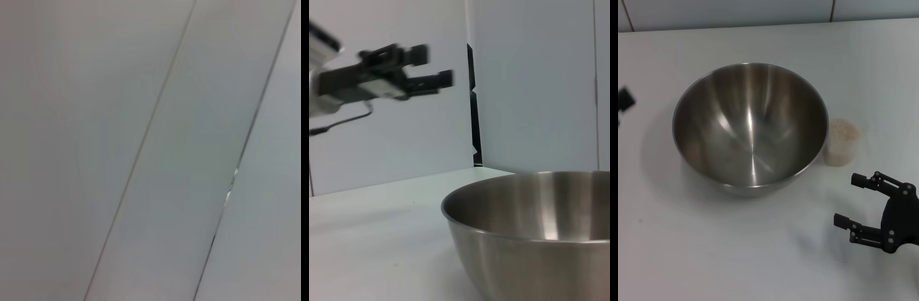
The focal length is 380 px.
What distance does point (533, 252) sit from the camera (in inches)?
9.54

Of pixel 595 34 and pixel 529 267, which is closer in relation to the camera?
pixel 529 267

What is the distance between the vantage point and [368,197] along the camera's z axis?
0.778m

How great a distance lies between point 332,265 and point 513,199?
0.227 metres

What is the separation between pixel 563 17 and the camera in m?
0.699

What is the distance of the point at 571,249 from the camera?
0.768 ft

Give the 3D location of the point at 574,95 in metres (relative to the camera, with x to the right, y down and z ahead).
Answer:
(0.217, -0.103, 0.709)

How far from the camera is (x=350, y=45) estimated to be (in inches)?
32.32

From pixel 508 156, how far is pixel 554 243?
0.702 meters

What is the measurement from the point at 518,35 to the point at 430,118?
289 millimetres

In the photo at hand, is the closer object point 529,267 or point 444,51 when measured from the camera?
point 529,267

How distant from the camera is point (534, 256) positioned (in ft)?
0.798

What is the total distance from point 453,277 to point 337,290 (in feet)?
0.384

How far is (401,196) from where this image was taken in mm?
763

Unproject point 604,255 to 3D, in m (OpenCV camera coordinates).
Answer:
(0.089, 0.065, 0.233)

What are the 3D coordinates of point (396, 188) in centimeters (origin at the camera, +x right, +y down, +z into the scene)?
(-13.7, 8.4, 83.2)

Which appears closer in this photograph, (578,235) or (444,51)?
(578,235)

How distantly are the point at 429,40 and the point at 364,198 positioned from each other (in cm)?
40.3

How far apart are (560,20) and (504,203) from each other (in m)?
0.441

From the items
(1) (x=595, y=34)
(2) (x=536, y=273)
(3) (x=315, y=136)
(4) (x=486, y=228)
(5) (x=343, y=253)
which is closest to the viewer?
(2) (x=536, y=273)

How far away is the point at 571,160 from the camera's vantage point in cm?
74.8

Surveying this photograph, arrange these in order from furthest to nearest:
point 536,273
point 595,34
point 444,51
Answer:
point 444,51 > point 595,34 > point 536,273

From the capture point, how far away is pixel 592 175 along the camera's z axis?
16.32 inches
